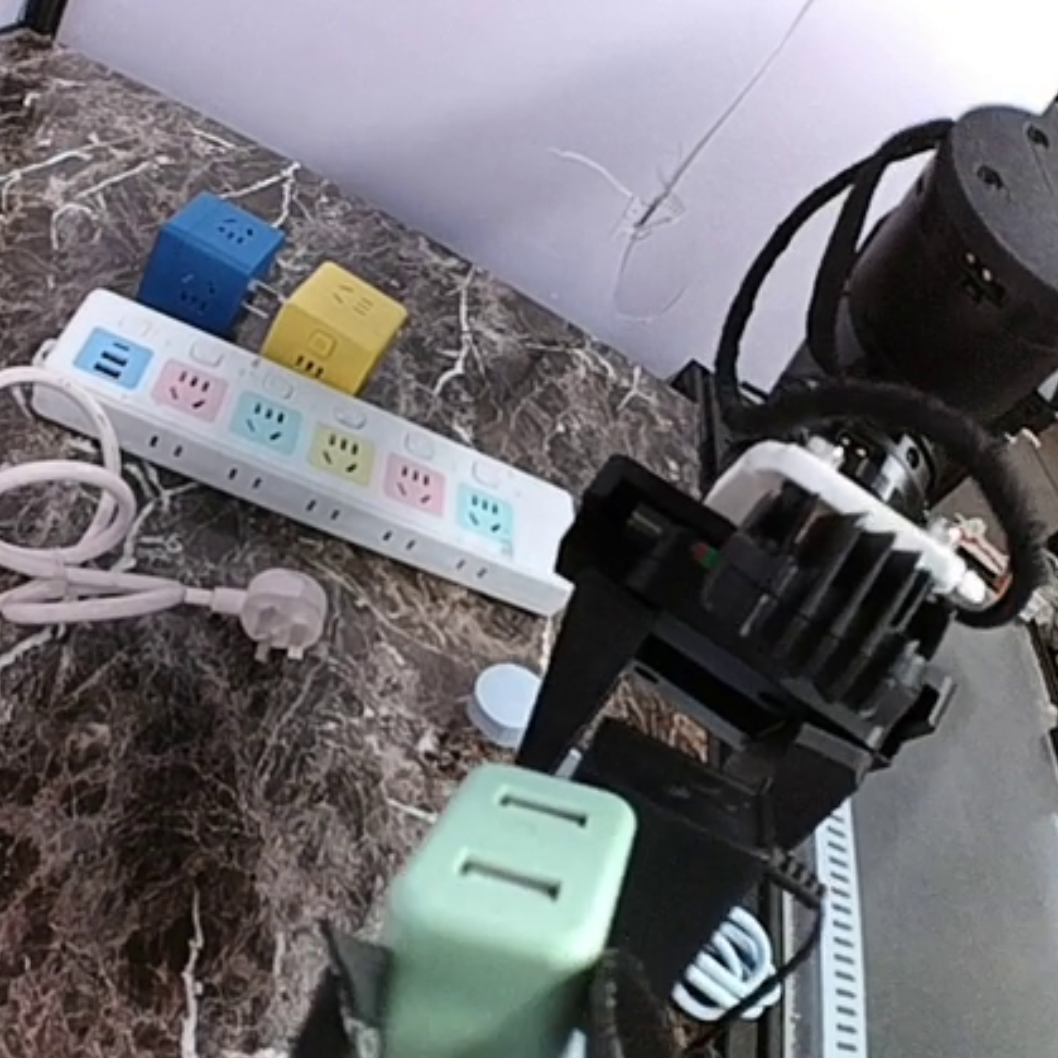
Q: Should the camera pan left to bring the plug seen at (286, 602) to the centre of the shot?
(A) no
(B) yes
A: B
Q: Suppose the picture is shown in a mirror. Does the dark blue socket cube seen at (218, 248) then appear on the left?
(A) yes
(B) no
A: B
